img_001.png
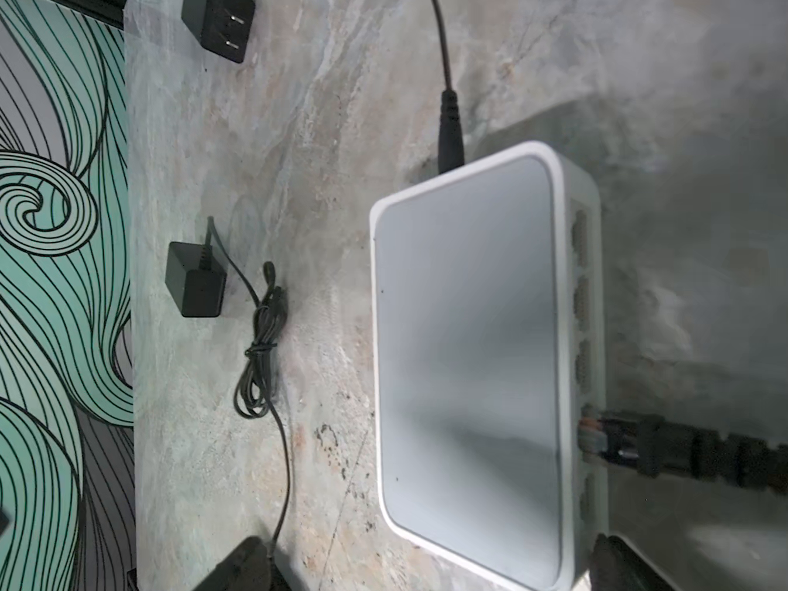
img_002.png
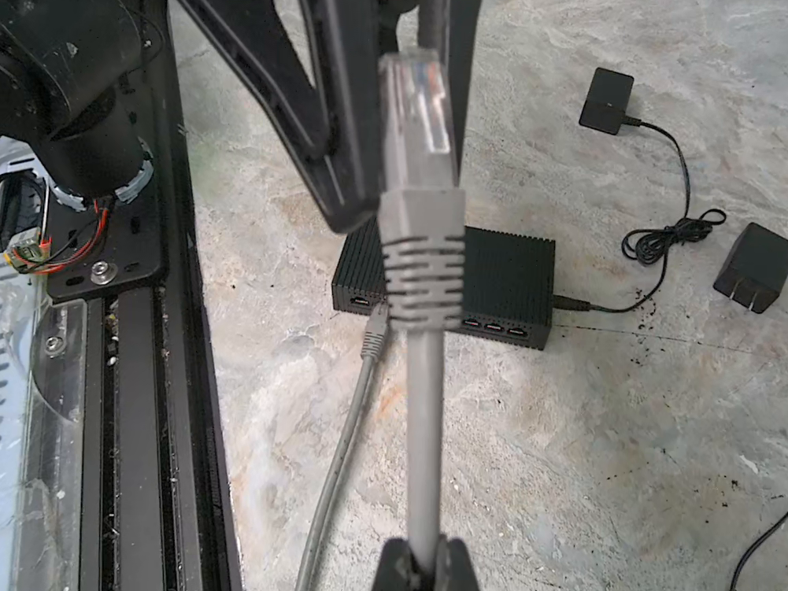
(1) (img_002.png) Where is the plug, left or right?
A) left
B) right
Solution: B) right
